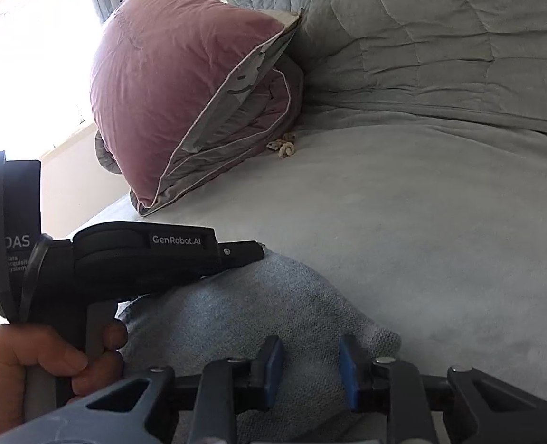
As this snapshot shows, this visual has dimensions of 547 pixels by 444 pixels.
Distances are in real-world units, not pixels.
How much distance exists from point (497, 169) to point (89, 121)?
101.71 inches

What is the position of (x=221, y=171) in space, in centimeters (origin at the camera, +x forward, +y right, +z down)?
(75.6, -11.4, -11.0)

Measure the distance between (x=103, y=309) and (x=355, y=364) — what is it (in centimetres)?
15.4

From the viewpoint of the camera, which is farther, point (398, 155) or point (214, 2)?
point (214, 2)

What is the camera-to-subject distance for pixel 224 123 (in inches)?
29.50

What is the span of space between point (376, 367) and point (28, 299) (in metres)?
0.164

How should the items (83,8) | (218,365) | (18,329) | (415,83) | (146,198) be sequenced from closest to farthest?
(218,365) < (18,329) < (415,83) < (146,198) < (83,8)

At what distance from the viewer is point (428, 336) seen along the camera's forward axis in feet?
0.493

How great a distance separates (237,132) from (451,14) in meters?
0.534

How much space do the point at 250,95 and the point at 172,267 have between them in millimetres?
636

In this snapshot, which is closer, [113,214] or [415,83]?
[415,83]

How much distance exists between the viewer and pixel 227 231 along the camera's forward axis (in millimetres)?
411

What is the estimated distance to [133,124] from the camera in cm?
58.5

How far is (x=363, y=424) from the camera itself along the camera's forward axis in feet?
0.392

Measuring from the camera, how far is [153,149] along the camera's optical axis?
0.598 m

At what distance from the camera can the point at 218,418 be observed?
0.216 feet

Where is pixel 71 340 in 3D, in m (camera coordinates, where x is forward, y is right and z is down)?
(0.163, -0.113, 0.061)

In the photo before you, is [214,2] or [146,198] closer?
[214,2]

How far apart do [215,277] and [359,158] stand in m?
0.254

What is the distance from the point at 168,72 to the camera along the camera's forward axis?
53.6cm

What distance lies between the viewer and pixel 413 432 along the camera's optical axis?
0.056 m

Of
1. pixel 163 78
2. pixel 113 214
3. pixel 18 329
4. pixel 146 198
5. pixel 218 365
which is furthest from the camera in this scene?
pixel 113 214

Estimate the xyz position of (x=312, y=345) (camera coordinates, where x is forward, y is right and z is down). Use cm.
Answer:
(13.1, 1.5, 4.8)
